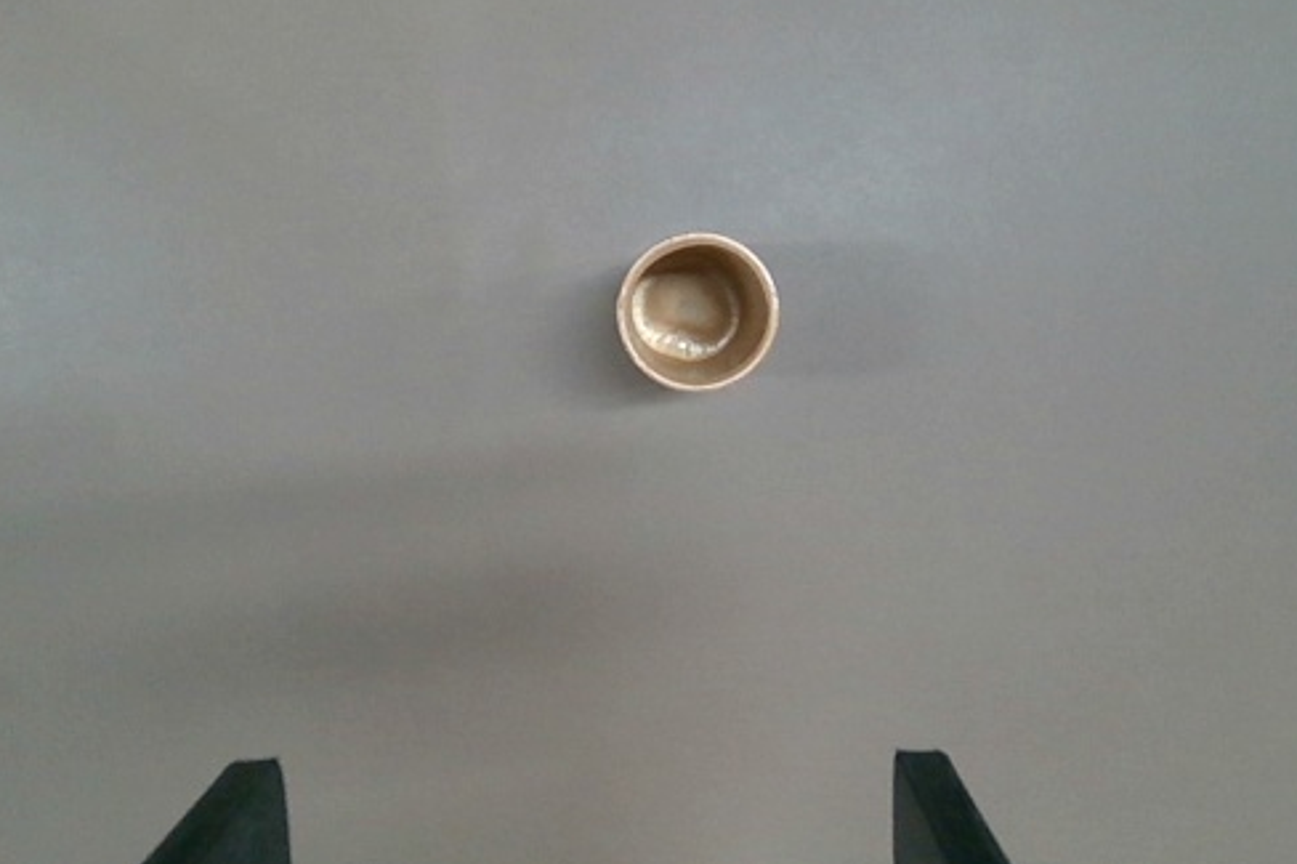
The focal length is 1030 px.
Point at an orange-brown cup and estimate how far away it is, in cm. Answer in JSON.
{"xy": [697, 299], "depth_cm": 62.4}
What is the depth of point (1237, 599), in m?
0.664
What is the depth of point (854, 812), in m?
0.678
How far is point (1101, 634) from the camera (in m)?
0.665
